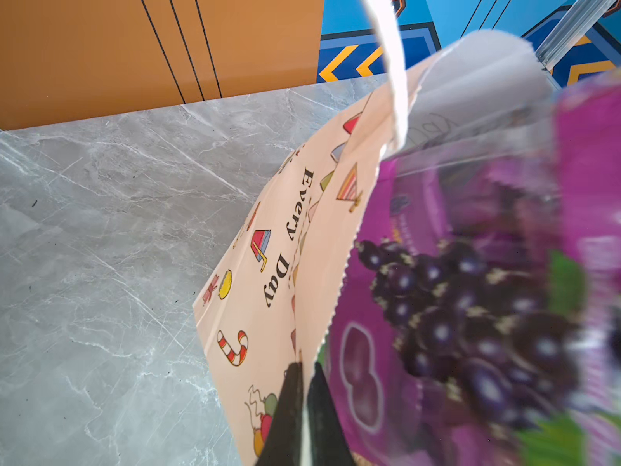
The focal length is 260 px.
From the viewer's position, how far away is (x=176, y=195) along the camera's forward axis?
0.424 meters

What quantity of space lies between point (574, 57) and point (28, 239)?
1133 millimetres

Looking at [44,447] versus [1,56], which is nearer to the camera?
[44,447]

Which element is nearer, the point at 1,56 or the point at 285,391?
the point at 285,391

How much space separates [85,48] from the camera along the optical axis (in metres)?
0.389

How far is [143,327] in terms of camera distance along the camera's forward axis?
35.1 cm

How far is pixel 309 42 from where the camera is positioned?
48.3 cm

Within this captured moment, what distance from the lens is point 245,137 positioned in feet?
1.562

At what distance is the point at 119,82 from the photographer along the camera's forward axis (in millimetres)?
446

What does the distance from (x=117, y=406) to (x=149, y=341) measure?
0.072m

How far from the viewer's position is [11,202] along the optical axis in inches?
15.70

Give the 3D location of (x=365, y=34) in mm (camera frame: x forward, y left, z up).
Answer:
(500, -106, 358)

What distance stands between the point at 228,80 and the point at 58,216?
14.10 inches

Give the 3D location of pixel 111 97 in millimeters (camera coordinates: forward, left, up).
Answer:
(462, 362, 230)

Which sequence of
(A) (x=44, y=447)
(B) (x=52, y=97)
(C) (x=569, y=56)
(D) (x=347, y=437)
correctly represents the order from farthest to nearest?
(C) (x=569, y=56), (B) (x=52, y=97), (A) (x=44, y=447), (D) (x=347, y=437)

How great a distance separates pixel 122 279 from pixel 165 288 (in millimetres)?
64

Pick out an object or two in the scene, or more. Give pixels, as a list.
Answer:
- white paper bag (276, 250)

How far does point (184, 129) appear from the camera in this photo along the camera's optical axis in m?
0.472
